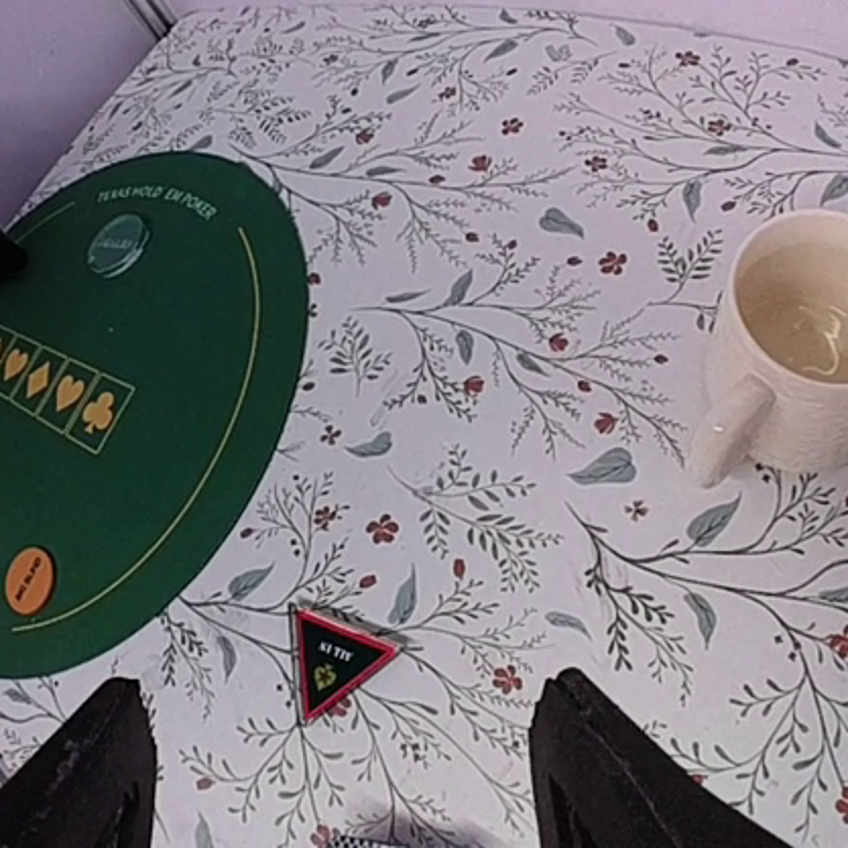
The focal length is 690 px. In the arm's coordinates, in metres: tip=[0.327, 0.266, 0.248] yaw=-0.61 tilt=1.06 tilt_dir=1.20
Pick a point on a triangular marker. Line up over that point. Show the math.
Triangular marker: pixel (340, 655)
Where the gripper would land: (549, 724)
Offset right in the image: about -0.101 m
Offset up in the image: about 0.045 m
Image right, in the arm's axes = (cos(yaw), sin(yaw)) = (cos(-0.61), sin(-0.61)) = (0.820, -0.573)
Image up, in the arm's axes = (-sin(yaw), cos(yaw)) = (0.573, 0.820)
Move = offset right * image right + offset up * image up = -0.101 * (0.820, -0.573) + 0.045 * (0.573, 0.820) = (-0.057, 0.095) m
Target = tip + move = (0.327, 0.266) + (-0.057, 0.095) = (0.270, 0.361) m
Distance to move = sqrt((-0.057)^2 + 0.095^2) = 0.111 m
Already lined up (within 0.02 m)? 0.111 >= 0.02, so no
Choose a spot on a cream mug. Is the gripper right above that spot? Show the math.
Cream mug: pixel (820, 324)
Where the gripper would land: (549, 724)
Offset right in the image: about 0.170 m
Offset up in the image: about 0.157 m
Image right, in the arm's axes = (cos(yaw), sin(yaw)) = (cos(-0.61), sin(-0.61)) = (0.820, -0.573)
Image up, in the arm's axes = (-sin(yaw), cos(yaw)) = (0.573, 0.820)
Move = offset right * image right + offset up * image up = 0.170 * (0.820, -0.573) + 0.157 * (0.573, 0.820) = (0.229, 0.031) m
Target = tip + move = (0.327, 0.266) + (0.229, 0.031) = (0.556, 0.297) m
Distance to move = sqrt(0.229^2 + 0.031^2) = 0.231 m
Lined up (within 0.02 m)? 0.231 >= 0.02, so no
